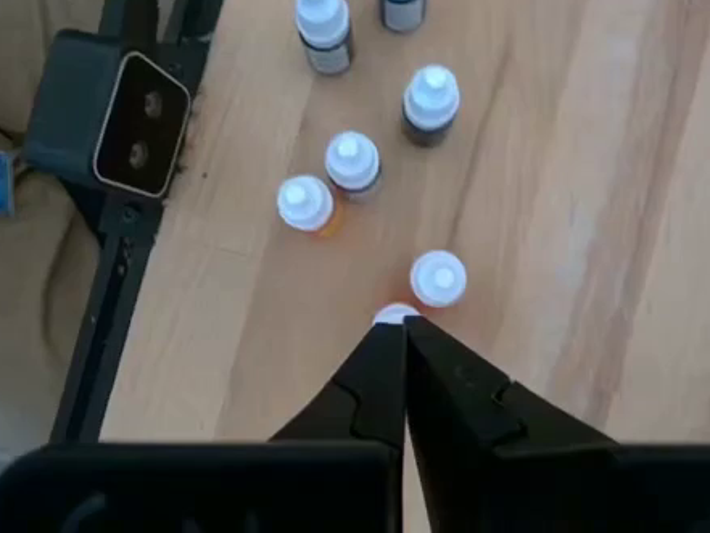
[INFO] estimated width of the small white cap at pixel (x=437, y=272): 1.7 cm
